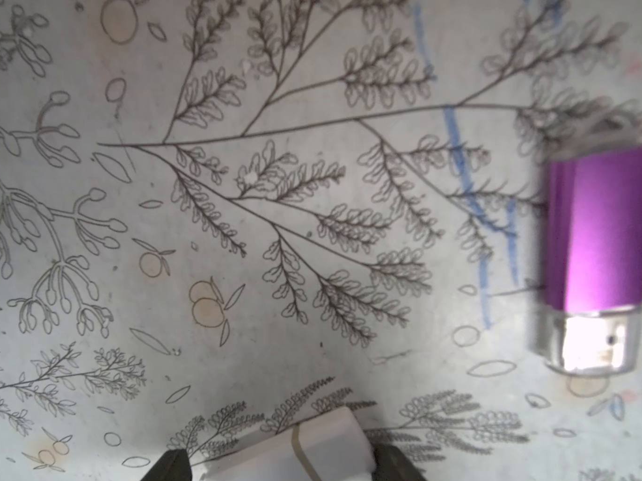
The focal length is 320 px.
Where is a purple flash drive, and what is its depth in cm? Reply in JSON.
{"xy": [587, 183], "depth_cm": 6.0}
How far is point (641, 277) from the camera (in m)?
0.062
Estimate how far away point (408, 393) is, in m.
0.082
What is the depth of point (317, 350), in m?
0.083
